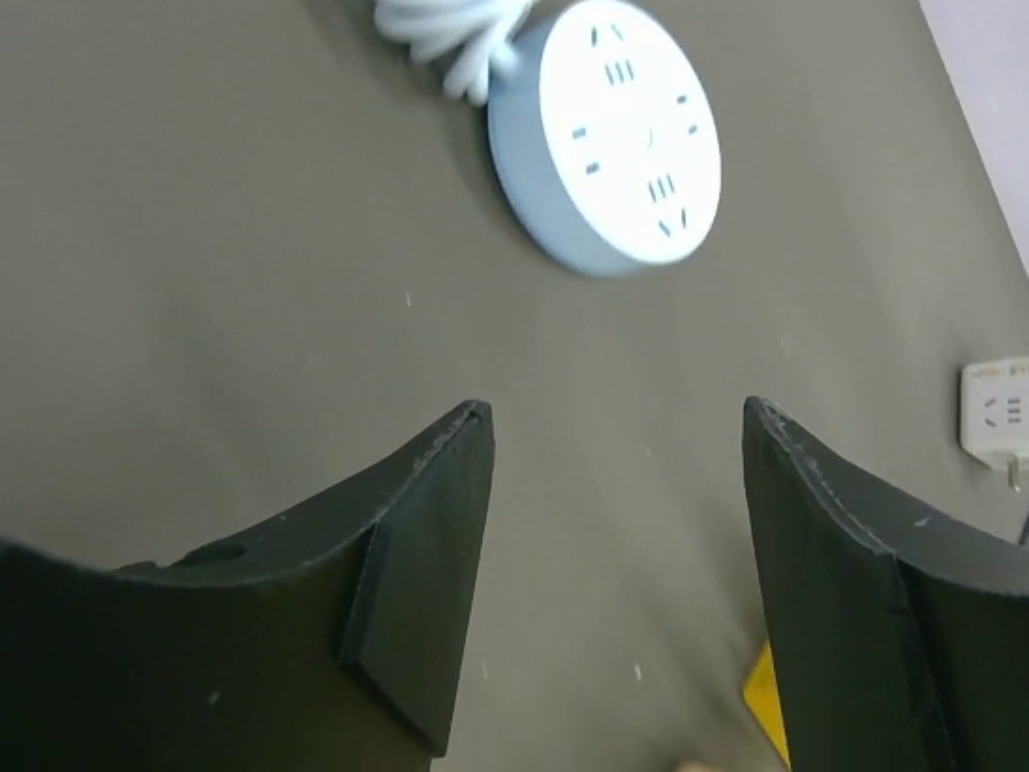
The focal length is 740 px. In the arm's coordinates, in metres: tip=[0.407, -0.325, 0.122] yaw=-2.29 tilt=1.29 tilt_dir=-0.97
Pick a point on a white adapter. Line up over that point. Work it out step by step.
White adapter: pixel (603, 134)
Spot straight below the gripper: (399, 467)
Offset right in the image ≈ 0.048 m
Offset up in the image ≈ 0.119 m
Image right, in the arm's axes = (cos(yaw), sin(yaw)) = (cos(-2.29), sin(-2.29)) = (-0.659, -0.752)
Image up, in the arm's axes = (-sin(yaw), cos(yaw)) = (0.752, -0.659)
Move = offset right · image right + offset up · image up = 0.048 · (-0.659, -0.752) + 0.119 · (0.752, -0.659) = (0.058, -0.115) m
New position = tip + move = (0.407, -0.325) + (0.058, -0.115) = (0.465, -0.440) m
Distance to move = √(0.058² + (-0.115)²) = 0.129 m
Lined up to begin with (within 0.02 m)? 0.129 ≥ 0.02, so no
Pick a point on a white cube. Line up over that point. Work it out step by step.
White cube: pixel (1020, 404)
Spot straight below the gripper: (399, 467)
Offset right in the image ≈ 0.387 m
Offset up in the image ≈ 0.069 m
Image right, in the arm's axes = (cos(yaw), sin(yaw)) = (cos(-2.29), sin(-2.29)) = (-0.659, -0.752)
Image up, in the arm's axes = (-sin(yaw), cos(yaw)) = (0.752, -0.659)
Move = offset right · image right + offset up · image up = 0.387 · (-0.659, -0.752) + 0.069 · (0.752, -0.659) = (-0.203, -0.336) m
New position = tip + move = (0.407, -0.325) + (-0.203, -0.336) = (0.204, -0.661) m
Distance to move = √((-0.203)² + (-0.336)²) = 0.393 m
Lined up to begin with (within 0.02 m)? 0.393 ≥ 0.02, so no
